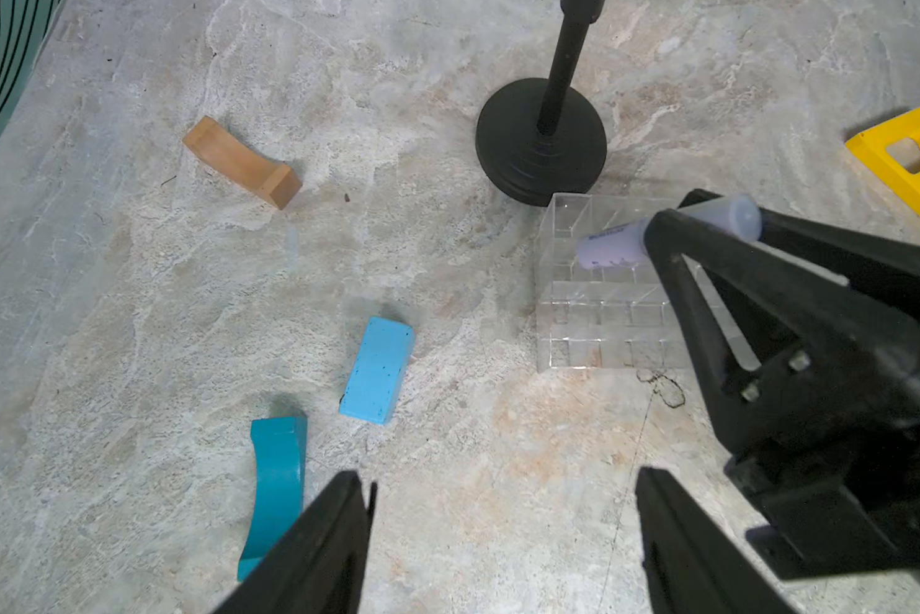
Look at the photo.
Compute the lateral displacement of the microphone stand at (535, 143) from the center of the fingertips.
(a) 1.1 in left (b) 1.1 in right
b
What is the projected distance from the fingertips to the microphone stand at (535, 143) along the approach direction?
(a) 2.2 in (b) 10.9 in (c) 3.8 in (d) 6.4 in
b
